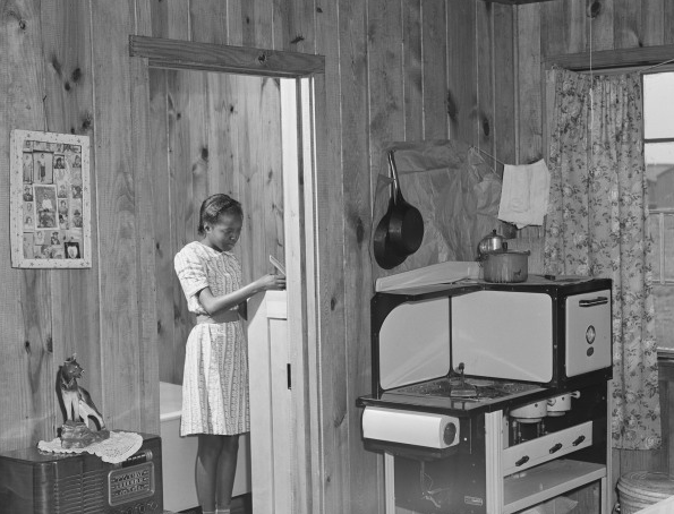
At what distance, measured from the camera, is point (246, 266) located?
18.4 feet

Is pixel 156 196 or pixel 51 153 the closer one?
pixel 51 153

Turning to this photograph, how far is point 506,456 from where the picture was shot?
154 inches

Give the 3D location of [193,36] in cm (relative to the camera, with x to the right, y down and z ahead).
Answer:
(-46, -71, 359)

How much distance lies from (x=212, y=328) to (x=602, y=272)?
1.71m

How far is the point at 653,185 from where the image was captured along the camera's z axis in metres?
5.23

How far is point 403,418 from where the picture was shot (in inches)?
155

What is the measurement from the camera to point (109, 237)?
335 centimetres

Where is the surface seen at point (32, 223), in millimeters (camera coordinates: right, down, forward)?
(-852, -93, 3124)

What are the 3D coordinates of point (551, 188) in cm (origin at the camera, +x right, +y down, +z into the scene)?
(95, -30, 504)

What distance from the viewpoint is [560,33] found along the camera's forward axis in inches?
199

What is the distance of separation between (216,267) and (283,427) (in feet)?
2.47

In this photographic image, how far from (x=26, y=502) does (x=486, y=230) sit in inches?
105

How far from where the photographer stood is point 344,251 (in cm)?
422

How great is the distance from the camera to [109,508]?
300 centimetres

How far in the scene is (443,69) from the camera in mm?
4715

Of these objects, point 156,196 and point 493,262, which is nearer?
point 493,262

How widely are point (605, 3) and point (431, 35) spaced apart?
86 centimetres

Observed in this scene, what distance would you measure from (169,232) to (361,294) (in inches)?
61.1

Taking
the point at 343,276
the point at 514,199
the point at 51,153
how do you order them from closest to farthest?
the point at 51,153, the point at 343,276, the point at 514,199

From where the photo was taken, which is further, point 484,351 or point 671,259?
point 671,259

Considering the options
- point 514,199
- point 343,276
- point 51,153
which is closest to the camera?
point 51,153

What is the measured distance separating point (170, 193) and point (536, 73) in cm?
183
